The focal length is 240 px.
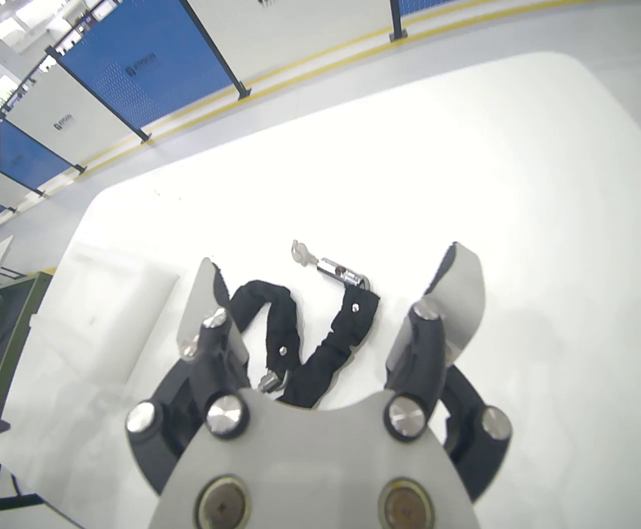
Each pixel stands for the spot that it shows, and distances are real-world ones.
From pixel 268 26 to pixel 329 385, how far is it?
2653 mm

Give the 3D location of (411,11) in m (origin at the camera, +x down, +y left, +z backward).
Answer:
(-1.943, -0.733, -1.782)

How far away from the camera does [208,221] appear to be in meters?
0.38

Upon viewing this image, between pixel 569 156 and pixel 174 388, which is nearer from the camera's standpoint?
pixel 174 388

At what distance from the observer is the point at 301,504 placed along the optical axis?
0.04 metres

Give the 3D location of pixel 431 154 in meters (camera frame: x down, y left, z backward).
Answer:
(-0.122, -0.137, -0.288)

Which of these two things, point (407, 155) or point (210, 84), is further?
point (210, 84)

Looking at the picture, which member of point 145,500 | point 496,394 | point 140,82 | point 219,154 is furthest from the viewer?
point 140,82

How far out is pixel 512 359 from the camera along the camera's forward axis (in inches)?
7.02

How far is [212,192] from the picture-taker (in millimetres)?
411

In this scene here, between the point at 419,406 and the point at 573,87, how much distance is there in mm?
419

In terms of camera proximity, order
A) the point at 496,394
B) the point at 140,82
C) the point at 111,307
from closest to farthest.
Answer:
1. the point at 496,394
2. the point at 111,307
3. the point at 140,82

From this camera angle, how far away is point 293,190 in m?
0.34

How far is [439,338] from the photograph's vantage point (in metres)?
0.07

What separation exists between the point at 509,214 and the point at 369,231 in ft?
0.45

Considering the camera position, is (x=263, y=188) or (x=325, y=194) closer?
(x=325, y=194)

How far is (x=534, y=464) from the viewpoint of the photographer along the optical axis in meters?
0.15

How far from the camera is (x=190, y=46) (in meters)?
1.94

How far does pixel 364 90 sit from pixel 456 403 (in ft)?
6.85

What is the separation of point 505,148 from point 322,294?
26.0 cm

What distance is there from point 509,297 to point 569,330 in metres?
0.05

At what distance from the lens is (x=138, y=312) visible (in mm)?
304

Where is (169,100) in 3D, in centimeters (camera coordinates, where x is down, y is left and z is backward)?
(-161.8, 158.4, -241.3)
